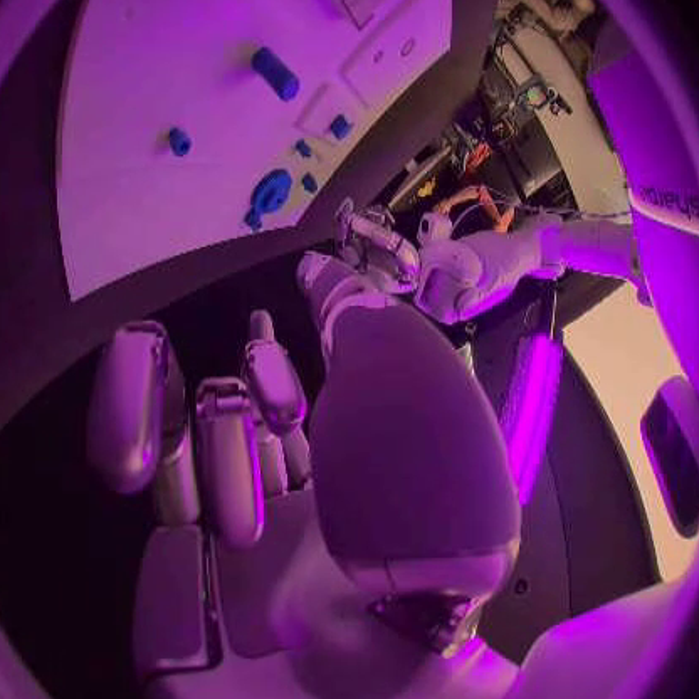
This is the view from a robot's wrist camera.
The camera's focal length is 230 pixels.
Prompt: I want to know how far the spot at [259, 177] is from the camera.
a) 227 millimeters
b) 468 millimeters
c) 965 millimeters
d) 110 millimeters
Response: a

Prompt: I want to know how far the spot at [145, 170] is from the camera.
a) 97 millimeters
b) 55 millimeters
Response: a

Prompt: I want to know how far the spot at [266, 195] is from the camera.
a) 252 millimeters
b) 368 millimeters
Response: a

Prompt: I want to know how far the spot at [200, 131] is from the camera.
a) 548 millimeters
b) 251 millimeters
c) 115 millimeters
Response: c

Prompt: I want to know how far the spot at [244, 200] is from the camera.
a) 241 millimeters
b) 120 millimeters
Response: a

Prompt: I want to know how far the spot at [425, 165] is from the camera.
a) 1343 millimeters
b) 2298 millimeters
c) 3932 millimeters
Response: a

